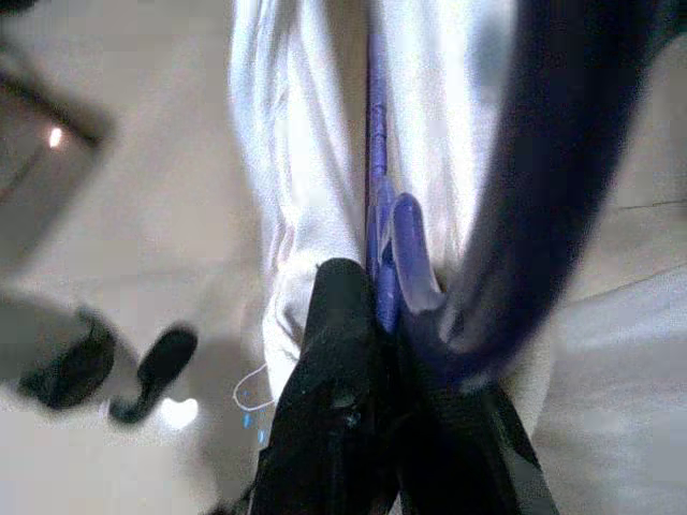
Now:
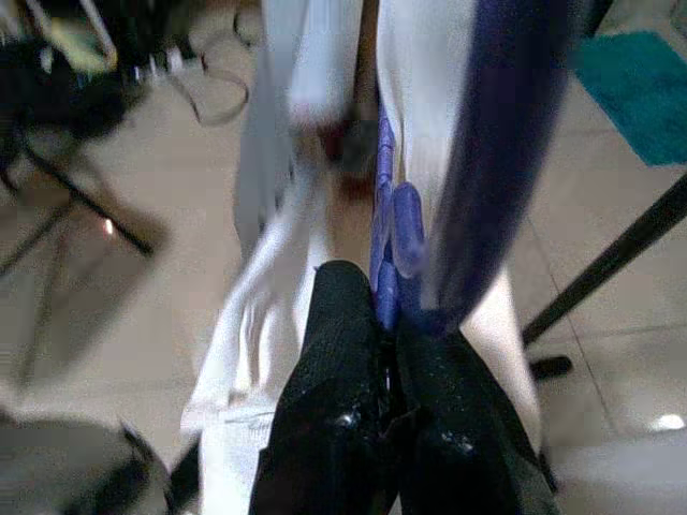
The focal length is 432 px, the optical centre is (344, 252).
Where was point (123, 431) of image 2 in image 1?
[79, 314]
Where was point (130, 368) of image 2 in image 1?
[88, 264]
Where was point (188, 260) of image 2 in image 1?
[139, 149]
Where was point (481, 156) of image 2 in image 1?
on the gripper
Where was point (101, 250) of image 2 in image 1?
[38, 141]
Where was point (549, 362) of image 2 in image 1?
hidden
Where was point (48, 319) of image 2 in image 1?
out of view
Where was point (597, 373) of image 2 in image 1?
hidden
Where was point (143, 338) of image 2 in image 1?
[98, 233]
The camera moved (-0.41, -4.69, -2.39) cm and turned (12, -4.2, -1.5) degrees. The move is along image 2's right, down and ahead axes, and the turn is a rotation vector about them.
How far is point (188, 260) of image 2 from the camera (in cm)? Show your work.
Match in image 1: (139, 149)
Lens distortion: small
Corrected for the turn = (139, 149) rotated by (-12, 4.2, 1.5) degrees = (183, 238)
Shift in y = 238 - 260 = -22 px
Pixels from centre = 238 - 252 = -14 px
Depth = (focal length · move down - pixels from centre · move ahead) / shift = (432 · (-4.69) - (-14) · (-2.39)) / (-22) = (-2026.08 - 33.46) / (-22) = -2059.54 / (-22) = 93.6 cm
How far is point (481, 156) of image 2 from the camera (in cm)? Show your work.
Match in image 1: it moves with the camera, so can't triangulate
Estimated depth ≈ 6.6 cm
